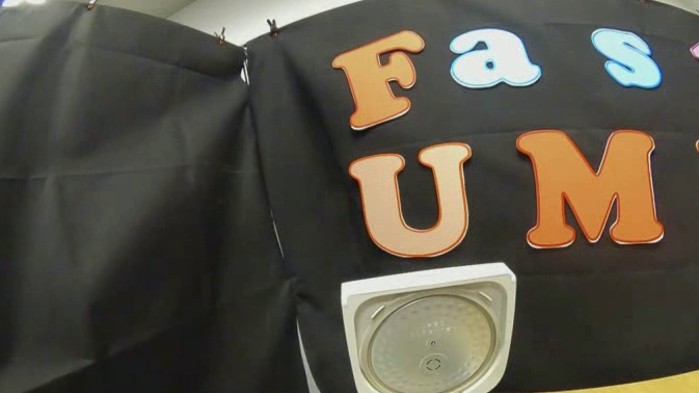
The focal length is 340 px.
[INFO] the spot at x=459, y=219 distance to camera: 79.6cm
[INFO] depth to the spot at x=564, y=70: 69.0cm
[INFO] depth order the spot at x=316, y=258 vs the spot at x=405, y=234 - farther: the spot at x=316, y=258
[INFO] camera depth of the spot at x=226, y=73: 107.6cm
